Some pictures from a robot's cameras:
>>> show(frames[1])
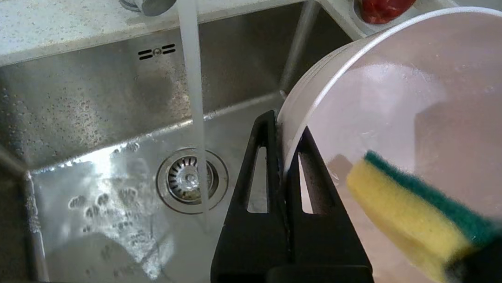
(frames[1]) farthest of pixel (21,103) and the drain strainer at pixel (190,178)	The drain strainer at pixel (190,178).
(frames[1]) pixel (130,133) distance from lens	0.501 m.
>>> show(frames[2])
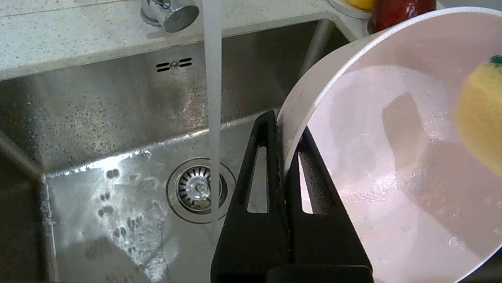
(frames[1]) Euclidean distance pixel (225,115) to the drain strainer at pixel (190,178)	0.137 m.
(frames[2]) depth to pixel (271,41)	0.450 m.
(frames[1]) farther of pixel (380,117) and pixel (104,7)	Pixel (104,7).
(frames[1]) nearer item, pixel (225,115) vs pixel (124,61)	Pixel (124,61).
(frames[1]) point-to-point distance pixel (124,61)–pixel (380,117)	0.328 m.
